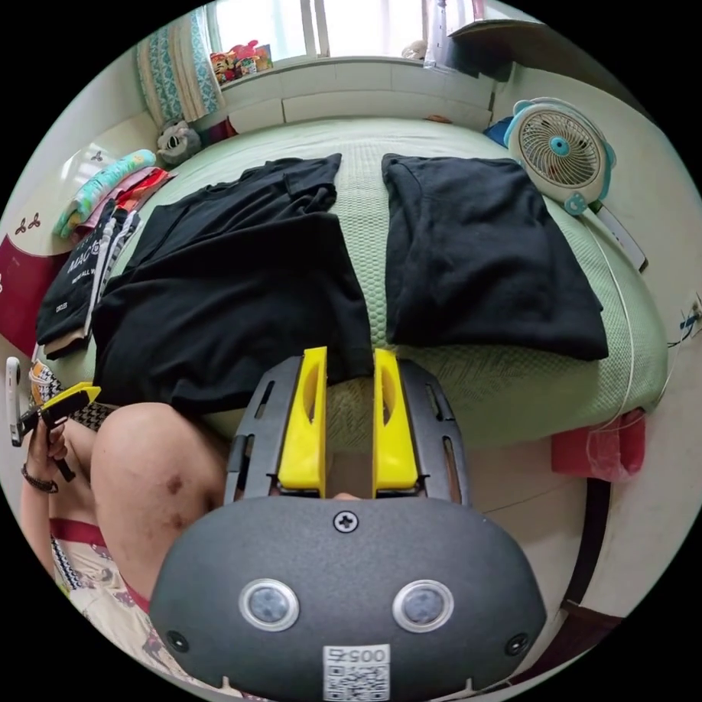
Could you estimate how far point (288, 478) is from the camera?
6.3 cm.

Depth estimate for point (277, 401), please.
8.9 cm.

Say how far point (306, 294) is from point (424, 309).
11.5 cm.

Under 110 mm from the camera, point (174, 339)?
No.

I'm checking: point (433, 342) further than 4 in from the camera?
Yes.

